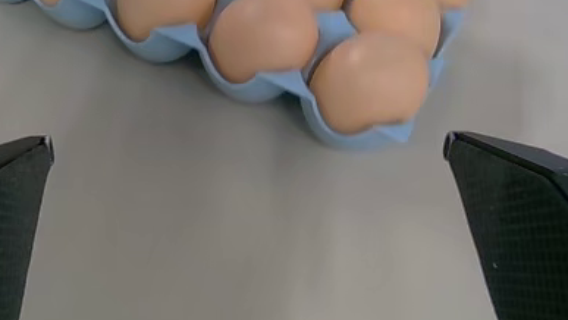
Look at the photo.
Q: width check, the egg at [370, 81] vs 80 mm: is it wider
(yes/no)
A: no
